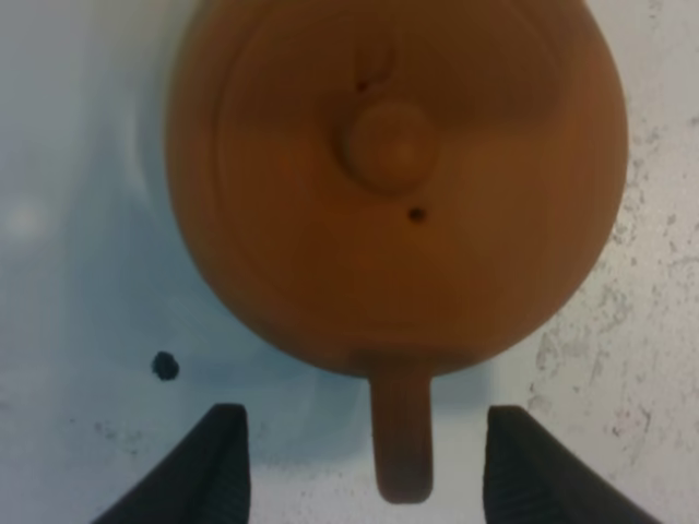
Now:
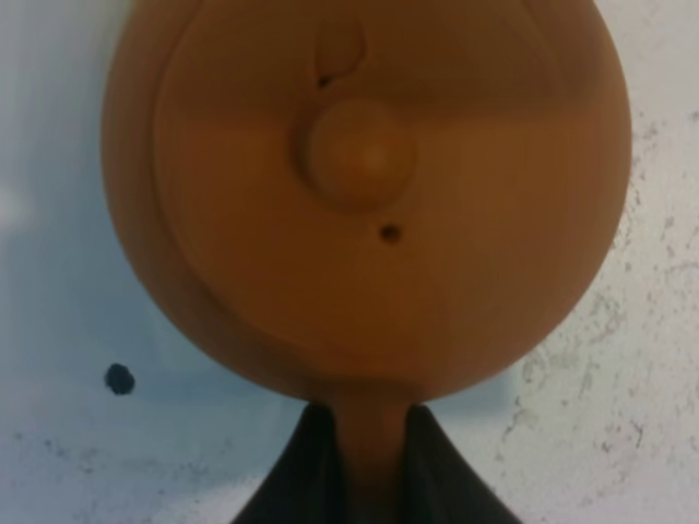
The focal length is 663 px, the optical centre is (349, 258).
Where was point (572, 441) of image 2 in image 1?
[584, 425]
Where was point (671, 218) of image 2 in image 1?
[673, 216]
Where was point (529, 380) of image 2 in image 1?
[542, 367]
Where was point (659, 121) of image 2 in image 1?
[660, 127]
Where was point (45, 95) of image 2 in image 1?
[103, 107]
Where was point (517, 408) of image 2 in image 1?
[531, 394]
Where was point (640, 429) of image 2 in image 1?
[648, 414]
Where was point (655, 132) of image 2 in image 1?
[657, 137]
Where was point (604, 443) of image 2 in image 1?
[614, 428]
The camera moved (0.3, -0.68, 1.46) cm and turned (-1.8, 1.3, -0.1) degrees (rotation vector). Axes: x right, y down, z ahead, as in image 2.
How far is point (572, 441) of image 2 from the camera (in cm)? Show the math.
In image 1: (584, 425)
Lens distortion: small
With the camera's turn undone = (584, 425) rotated by (1.8, -1.3, 0.1) degrees = (565, 402)
Shift in y = 402 - 441 = -39 px
Pixels from centre = 402 - 258 = 144 px
Depth = (focal length * move down - pixels from centre * move ahead) / shift = (663 * (-0.68) - 144 * 1.46) / (-39) = (-450.84 - 210.24) / (-39) = -661.08 / (-39) = 17.0 cm
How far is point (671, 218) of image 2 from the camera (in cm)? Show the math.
In image 1: (673, 216)
Lens distortion: small
With the camera's turn undone = (673, 216) rotated by (1.8, -1.3, 0.1) degrees = (655, 196)
Shift in y = 196 - 218 = -22 px
Pixels from centre = 196 - 258 = -62 px
Depth = (focal length * move down - pixels from centre * move ahead) / shift = (663 * (-0.68) - (-62) * 1.46) / (-22) = (-450.84 - (-90.52)) / (-22) = -360.32 / (-22) = 16.4 cm
